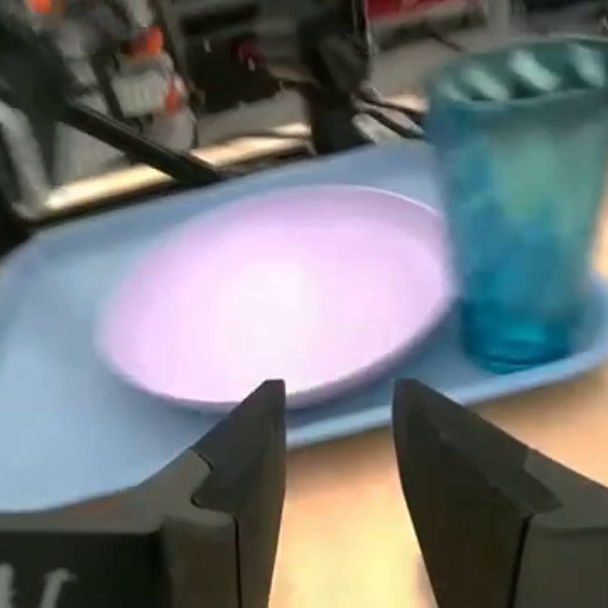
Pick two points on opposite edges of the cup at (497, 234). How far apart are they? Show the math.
True size ≈ 16.0 cm
Opposite edges: (467, 351), (548, 39)
Size in the image = √((548 − 467)² + (351 − 39)²) = 322 px
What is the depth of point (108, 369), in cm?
39.0
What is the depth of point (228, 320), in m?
0.391
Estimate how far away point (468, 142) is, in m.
0.220
